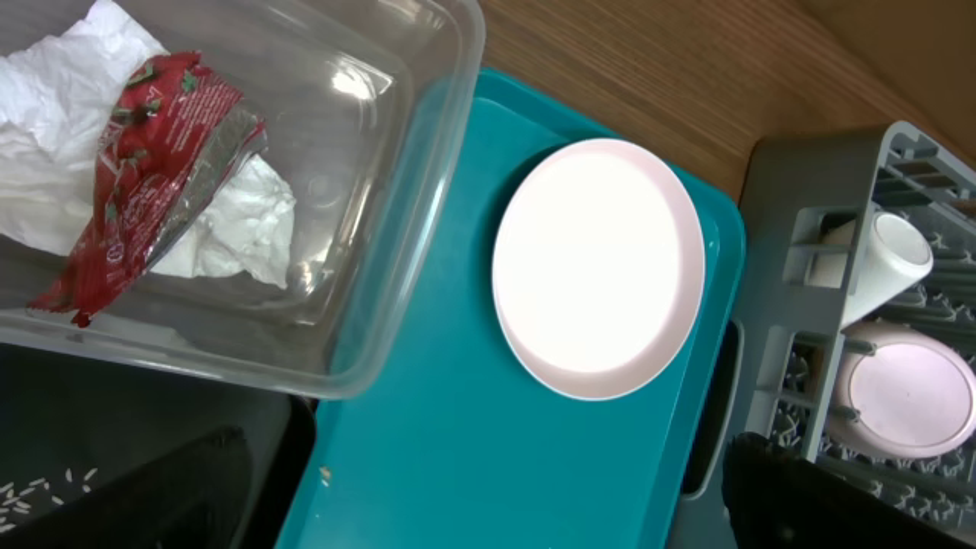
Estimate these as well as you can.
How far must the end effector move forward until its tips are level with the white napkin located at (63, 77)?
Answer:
16.1 cm
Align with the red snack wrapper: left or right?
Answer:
left
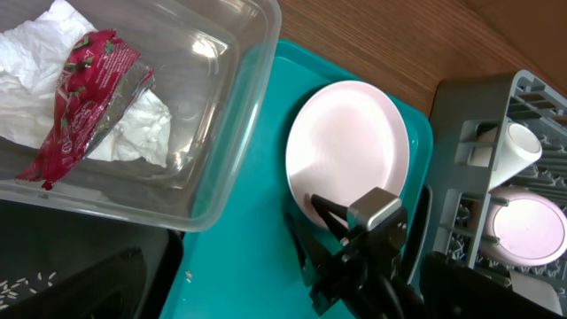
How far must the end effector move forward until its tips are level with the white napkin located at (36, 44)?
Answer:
16.1 cm
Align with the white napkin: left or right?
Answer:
left
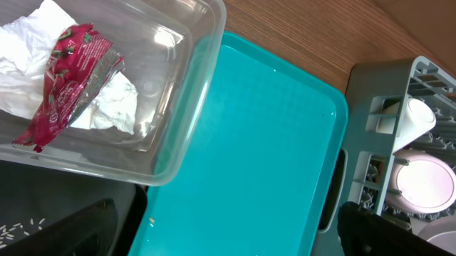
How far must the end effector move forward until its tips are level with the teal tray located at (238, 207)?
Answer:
19.7 cm
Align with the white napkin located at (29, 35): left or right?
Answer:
left
